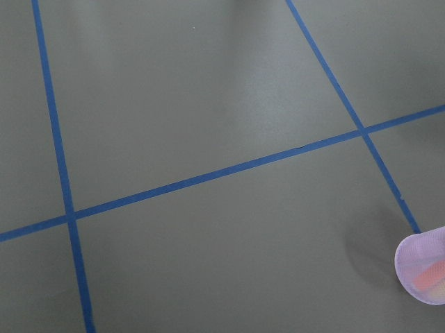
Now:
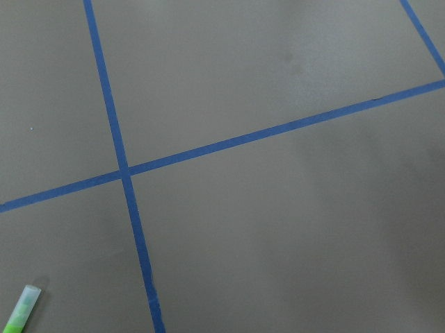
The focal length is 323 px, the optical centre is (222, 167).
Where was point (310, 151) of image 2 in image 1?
[240, 195]
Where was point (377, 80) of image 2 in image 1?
[300, 131]
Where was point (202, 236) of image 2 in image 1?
[140, 275]
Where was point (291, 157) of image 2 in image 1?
[223, 200]
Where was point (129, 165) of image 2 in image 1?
[75, 210]
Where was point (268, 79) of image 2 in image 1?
[205, 130]
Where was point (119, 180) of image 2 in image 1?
[65, 224]
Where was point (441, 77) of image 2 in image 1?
[355, 128]
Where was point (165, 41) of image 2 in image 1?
[114, 96]
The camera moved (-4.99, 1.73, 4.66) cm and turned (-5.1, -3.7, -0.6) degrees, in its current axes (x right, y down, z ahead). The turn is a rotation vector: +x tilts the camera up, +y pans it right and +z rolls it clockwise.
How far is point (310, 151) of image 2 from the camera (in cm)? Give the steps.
In image 1: (240, 195)
Lens distortion: small
Without the rotation = (240, 195) rotated by (5.1, 3.7, 0.6) degrees = (261, 167)
Shift in x = 261 - 310 = -49 px
Pixels from centre = 261 - 222 = 39 px
Depth = (focal length * move right - pixels from centre * move ahead) / shift = (323 * (-4.99) - 39 * 4.66) / (-49) = (-1611.77 - 181.74) / (-49) = -1793.51 / (-49) = 36.6 cm
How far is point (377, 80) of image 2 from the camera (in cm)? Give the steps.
In image 1: (300, 131)
Lens distortion: small
Without the rotation = (300, 131) rotated by (5.1, 3.7, 0.6) degrees = (324, 102)
Shift in x = 324 - 377 = -53 px
Pixels from centre = 324 - 222 = 102 px
Depth = (focal length * move right - pixels from centre * move ahead) / shift = (323 * (-4.99) - 102 * 4.66) / (-53) = (-1611.77 - 475.32) / (-53) = -2087.09 / (-53) = 39.4 cm
